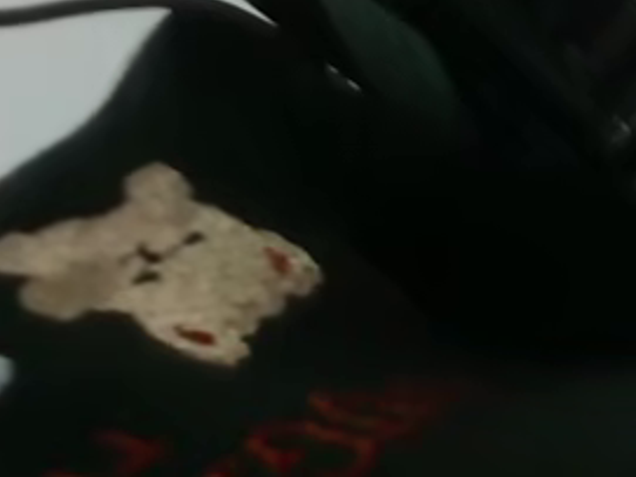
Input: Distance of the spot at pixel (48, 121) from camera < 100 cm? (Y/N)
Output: Y.
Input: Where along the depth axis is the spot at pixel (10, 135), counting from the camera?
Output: 75.5 cm.
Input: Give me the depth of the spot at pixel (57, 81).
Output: 75.0 cm.
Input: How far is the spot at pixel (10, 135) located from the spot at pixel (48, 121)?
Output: 2.0 cm.
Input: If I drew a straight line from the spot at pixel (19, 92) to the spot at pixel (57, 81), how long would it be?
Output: 1.9 cm.
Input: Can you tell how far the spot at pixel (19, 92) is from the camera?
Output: 74.7 cm.
